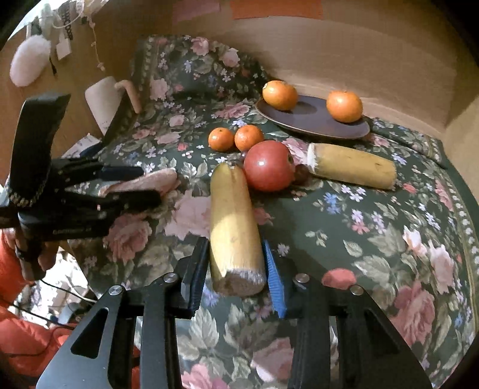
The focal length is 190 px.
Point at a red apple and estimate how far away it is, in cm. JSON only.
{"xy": [268, 166], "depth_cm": 15.4}
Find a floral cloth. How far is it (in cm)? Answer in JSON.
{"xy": [374, 239], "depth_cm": 12.1}
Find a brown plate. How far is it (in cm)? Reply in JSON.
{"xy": [311, 120], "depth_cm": 27.0}
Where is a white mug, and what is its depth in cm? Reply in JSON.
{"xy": [105, 101], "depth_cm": 28.8}
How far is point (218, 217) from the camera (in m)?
0.119
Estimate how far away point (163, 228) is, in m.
0.157
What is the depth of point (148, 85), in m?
0.337
